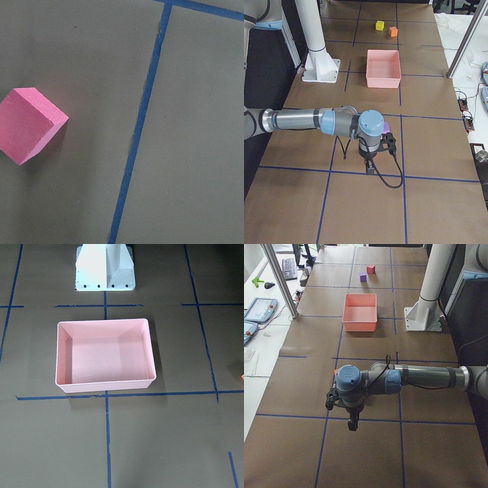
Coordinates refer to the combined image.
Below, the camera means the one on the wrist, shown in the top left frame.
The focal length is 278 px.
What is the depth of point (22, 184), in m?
0.37
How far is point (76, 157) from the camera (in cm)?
36.4
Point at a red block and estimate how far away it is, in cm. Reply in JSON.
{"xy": [23, 125], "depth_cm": 30.2}
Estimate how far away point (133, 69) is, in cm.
35.6
